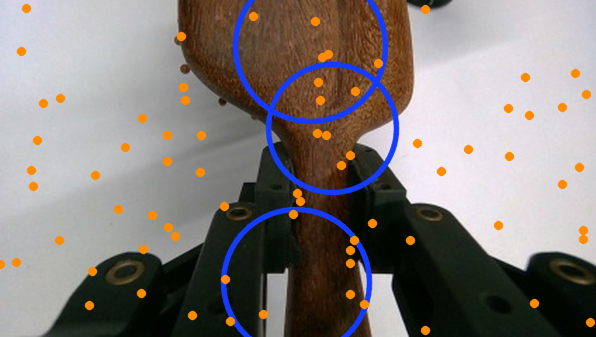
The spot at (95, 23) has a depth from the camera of 15.5 centimetres.
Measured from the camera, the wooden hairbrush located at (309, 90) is 8.0 centimetres away.
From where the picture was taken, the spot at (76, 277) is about 12.9 centimetres away.
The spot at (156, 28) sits 16.4 centimetres from the camera.
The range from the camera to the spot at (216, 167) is 15.7 centimetres.
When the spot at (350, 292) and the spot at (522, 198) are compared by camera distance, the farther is the spot at (522, 198).
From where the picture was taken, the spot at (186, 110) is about 15.9 centimetres away.
